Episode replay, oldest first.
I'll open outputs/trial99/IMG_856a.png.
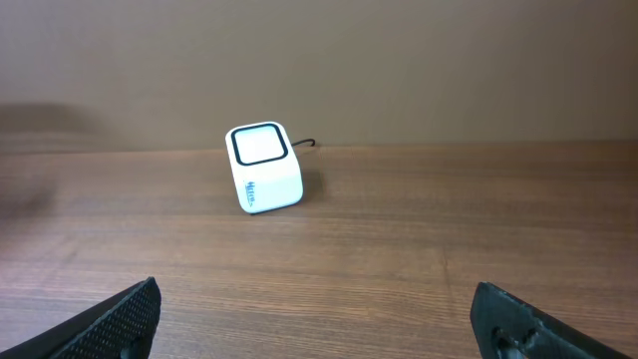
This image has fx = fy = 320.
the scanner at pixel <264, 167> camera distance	42.9 cm
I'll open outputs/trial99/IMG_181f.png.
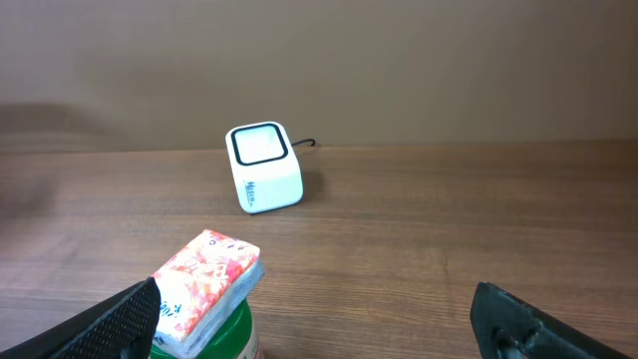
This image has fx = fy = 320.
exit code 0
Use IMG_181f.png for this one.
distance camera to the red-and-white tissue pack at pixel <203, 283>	18.6 cm
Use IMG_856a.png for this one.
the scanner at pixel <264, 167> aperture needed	8.7 cm
